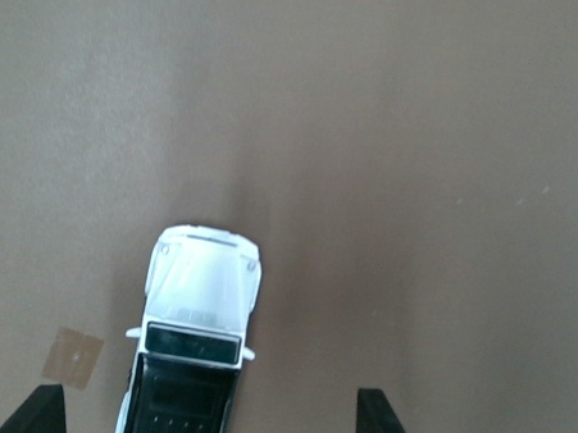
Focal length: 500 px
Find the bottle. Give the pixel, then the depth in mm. Not found.
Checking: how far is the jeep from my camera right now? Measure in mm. 216 mm.
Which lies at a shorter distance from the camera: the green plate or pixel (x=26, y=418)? Not in the image.
